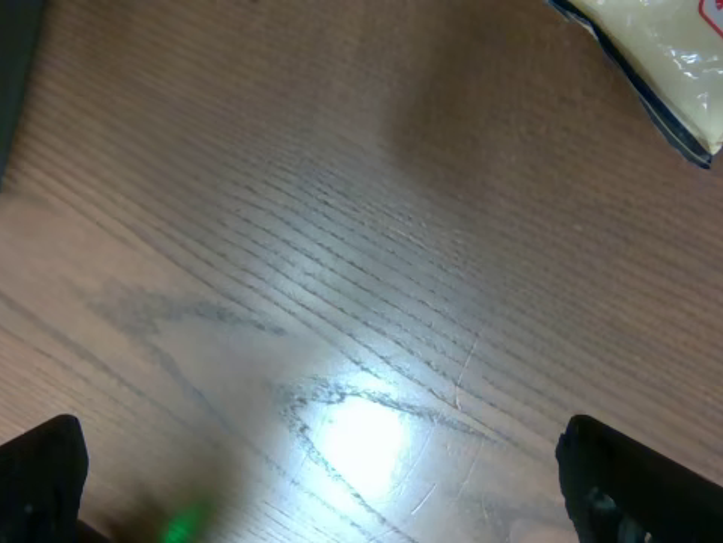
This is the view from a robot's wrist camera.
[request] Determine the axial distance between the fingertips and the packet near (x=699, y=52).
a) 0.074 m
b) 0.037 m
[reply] a
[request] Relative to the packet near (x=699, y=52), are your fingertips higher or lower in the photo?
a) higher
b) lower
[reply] b
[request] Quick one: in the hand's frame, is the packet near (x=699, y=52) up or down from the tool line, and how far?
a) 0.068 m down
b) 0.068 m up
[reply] b
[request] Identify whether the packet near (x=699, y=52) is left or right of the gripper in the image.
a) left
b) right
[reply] b
